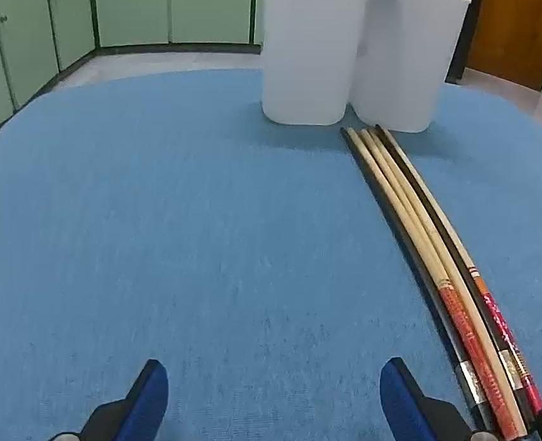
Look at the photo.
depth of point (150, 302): 6.6 inches
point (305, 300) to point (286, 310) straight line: 0.4 inches
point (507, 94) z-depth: 81.2 inches
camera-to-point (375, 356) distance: 6.0 inches
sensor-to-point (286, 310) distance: 6.7 inches
